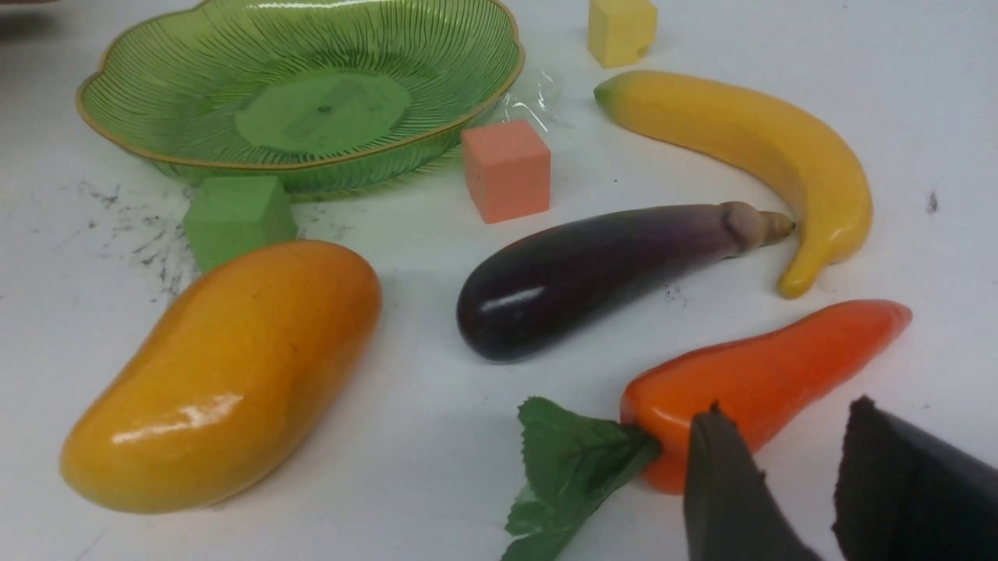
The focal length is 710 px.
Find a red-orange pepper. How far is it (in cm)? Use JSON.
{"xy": [767, 372], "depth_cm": 23.9}
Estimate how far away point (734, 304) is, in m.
0.309
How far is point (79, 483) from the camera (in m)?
0.206
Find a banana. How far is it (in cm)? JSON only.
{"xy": [698, 114], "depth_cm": 37.6}
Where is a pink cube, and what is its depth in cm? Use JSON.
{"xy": [507, 154], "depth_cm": 33.4}
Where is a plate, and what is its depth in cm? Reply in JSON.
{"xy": [320, 92], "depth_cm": 46.0}
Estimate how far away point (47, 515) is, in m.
0.247
